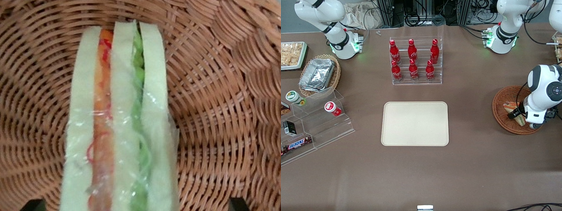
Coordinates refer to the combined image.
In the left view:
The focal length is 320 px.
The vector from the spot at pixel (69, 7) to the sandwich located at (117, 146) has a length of 11cm.
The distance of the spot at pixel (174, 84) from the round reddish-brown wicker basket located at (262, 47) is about 6cm.
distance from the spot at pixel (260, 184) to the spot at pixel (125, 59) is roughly 12cm
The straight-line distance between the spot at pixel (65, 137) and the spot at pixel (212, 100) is 11cm.
